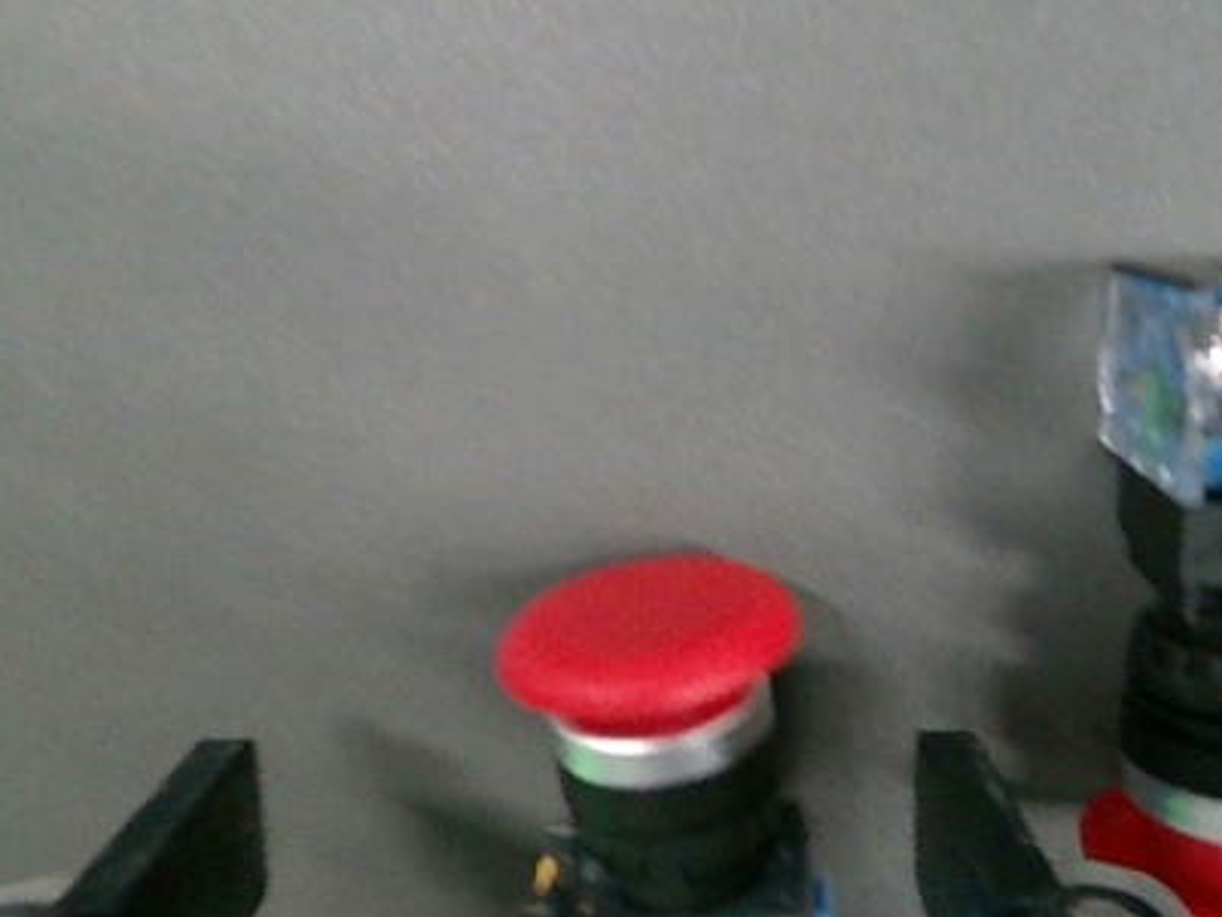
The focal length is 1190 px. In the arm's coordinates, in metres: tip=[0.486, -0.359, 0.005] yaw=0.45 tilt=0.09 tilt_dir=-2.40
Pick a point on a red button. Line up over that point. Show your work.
Red button: at (662, 772)
Going straight down, the gripper lands at: (593, 818)
Gap right in the picture: about 0.011 m
Gap up in the picture: about 0.014 m
Picture right, in the arm's axes = (cos(yaw), sin(yaw)) = (cos(0.45), sin(0.45)) = (0.900, 0.435)
Picture up, in the arm's axes = (-sin(yaw), cos(yaw)) = (-0.435, 0.900)
Move = gap right * picture right + gap up * picture up = 0.011 * (0.900, 0.435) + 0.014 * (-0.435, 0.900) = (0.004, 0.017) m
Target = tip + move = (0.486, -0.359) + (0.004, 0.017) = (0.490, -0.342) m
Length of the move = sqrt(0.004^2 + 0.017^2) = 0.017 m
Lined up before moving (within 0.02 m)? 0.017 < 0.02, so yes
